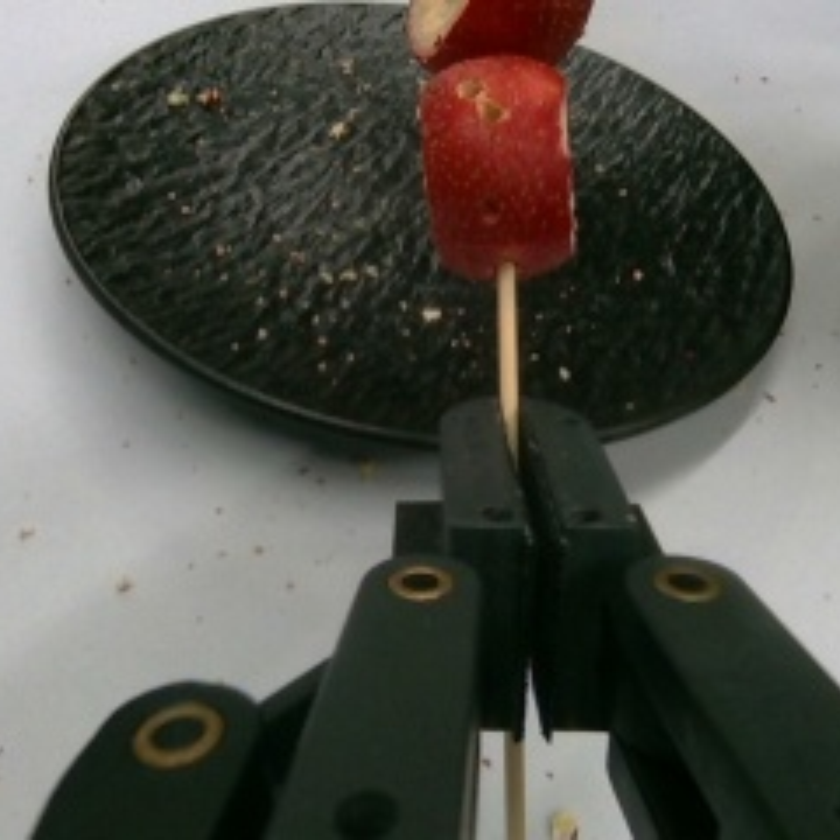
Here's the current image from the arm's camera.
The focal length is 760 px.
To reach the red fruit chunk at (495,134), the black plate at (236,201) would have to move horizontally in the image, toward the right.
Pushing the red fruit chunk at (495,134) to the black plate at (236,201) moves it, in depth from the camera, farther
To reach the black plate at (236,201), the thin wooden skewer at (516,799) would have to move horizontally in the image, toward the left.
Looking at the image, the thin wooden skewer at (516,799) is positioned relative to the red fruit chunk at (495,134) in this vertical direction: down.
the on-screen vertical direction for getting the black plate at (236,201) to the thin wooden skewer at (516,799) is down
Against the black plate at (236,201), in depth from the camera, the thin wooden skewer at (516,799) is closer.
